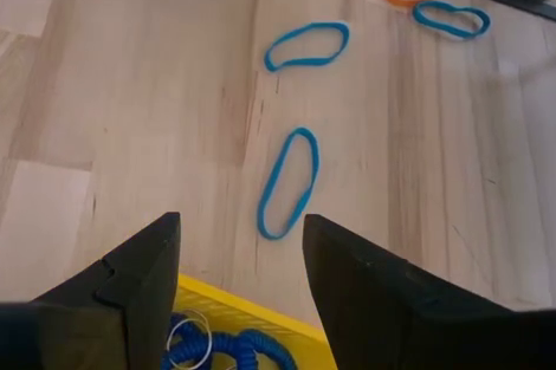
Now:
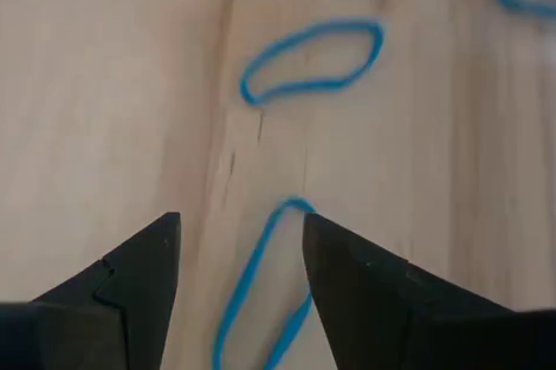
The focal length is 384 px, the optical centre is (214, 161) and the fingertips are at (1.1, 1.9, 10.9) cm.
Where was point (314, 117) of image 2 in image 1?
[309, 81]
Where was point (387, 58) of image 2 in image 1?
[351, 48]
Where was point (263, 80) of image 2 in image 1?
[278, 56]
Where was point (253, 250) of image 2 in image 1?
[277, 158]
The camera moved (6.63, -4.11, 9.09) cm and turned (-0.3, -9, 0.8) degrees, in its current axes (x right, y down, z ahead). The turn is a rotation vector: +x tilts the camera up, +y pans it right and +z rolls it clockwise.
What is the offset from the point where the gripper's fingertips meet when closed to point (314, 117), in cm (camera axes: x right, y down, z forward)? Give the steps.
Same point in image 1: (309, 81)
Lens distortion: small
Without the rotation = (309, 81) rotated by (0.3, 9, -0.8) degrees = (375, 73)
Parallax in x = 375 - 314 = 61 px
Pixels from centre = 375 - 214 = 161 px
Depth = (focal length · move right - pixels from centre · move ahead) / parallax = (384 · 6.63 - 161 · 9.09) / 61 = (2545.92 - 1463.49) / 61 = 1082.43 / 61 = 17.7 cm
Right of the camera = (x - centre x) · depth / focal length = (314 - 214) · 17.7 / 384 = 4.6 cm
Down from the camera = (y - centre y) · depth / focal length = (117 - 161) · 17.7 / 384 = -2.0 cm
From the fingertips = (right, down, depth) - fingertips = (4.6, -2.0, 17.7) - (1.1, 1.9, 10.9) = (3.5, -3.9, 6.8) cm
Would the fingertips close on that exact spot? no
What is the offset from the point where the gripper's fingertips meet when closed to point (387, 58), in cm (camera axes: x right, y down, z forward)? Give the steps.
Same point in image 1: (351, 48)
Lens distortion: small
Without the rotation = (351, 48) rotated by (0.3, 9, -0.8) degrees = (422, 35)
Parallax in x = 422 - 387 = 35 px
Pixels from centre = 422 - 214 = 208 px
Depth = (focal length · move right - pixels from centre · move ahead) / parallax = (384 · 6.63 - 208 · 9.09) / 35 = (2545.92 - 1890.72) / 35 = 655.2 / 35 = 18.7 cm
Right of the camera = (x - centre x) · depth / focal length = (387 - 214) · 18.7 / 384 = 8.4 cm
Down from the camera = (y - centre y) · depth / focal length = (58 - 161) · 18.7 / 384 = -5.0 cm
From the fingertips = (right, down, depth) - fingertips = (8.4, -5.0, 18.7) - (1.1, 1.9, 10.9) = (7.3, -6.9, 7.8) cm
Would the fingertips close on that exact spot? no
